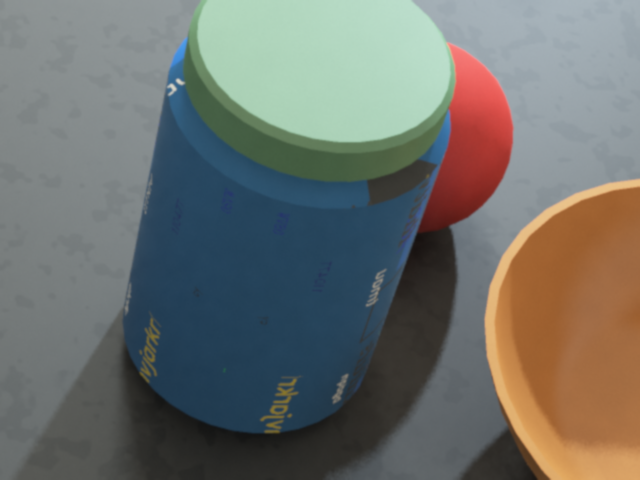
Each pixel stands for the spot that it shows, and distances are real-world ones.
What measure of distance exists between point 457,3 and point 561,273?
0.160 metres

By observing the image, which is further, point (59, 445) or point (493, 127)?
point (493, 127)

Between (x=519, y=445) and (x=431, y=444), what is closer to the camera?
(x=519, y=445)

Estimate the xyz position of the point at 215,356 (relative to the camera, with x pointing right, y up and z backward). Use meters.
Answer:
(-0.030, -0.034, -0.540)

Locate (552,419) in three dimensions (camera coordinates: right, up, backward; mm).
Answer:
(73, -57, -588)

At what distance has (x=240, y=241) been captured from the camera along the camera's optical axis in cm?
50.3

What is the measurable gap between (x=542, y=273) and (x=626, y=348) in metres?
0.045

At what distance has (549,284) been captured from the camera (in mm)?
600

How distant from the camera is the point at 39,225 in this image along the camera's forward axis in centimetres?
60.9

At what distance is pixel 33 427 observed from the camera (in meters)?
0.557

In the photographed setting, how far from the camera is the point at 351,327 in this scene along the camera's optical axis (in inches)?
21.17

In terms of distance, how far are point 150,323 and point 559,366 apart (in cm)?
13.7

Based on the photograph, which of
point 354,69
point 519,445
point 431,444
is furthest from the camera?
point 431,444

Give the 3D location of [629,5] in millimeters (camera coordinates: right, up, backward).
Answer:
(124, 94, -744)

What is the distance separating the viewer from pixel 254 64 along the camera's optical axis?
49.0 cm

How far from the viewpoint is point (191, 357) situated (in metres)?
0.545

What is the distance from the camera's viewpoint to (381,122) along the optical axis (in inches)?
19.09

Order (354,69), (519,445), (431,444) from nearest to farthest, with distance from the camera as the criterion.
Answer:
(354,69), (519,445), (431,444)

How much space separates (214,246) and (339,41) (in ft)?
0.214

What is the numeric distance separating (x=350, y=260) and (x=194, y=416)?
0.282 feet

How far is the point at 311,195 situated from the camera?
488 mm

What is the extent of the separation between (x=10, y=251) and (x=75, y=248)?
0.021 metres

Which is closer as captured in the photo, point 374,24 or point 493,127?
point 374,24
